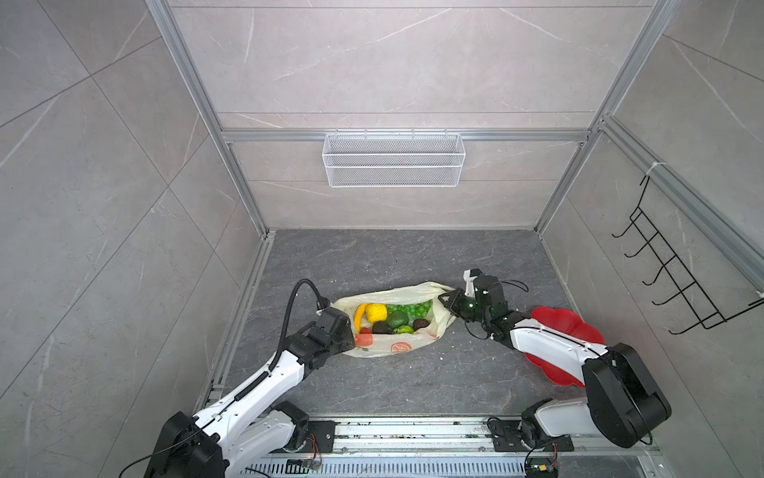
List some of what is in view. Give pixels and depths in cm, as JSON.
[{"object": "white wire mesh basket", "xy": [414, 163], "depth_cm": 90.2}]
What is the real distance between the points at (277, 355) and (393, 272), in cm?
60.6
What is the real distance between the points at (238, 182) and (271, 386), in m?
0.807
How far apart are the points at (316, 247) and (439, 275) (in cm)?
50.2
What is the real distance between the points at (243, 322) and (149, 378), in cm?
30.9
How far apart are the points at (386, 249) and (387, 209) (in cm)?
16.5
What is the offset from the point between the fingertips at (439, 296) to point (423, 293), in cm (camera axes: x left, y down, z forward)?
5.2, -1.2, -1.6
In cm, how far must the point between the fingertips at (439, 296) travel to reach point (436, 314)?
6.9
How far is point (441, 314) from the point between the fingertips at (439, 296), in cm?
6.9
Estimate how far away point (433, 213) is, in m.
1.210
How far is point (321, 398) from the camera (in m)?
0.814
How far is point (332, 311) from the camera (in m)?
0.645
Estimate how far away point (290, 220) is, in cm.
123.2
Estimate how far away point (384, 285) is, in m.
1.054
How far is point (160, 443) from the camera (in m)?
0.412
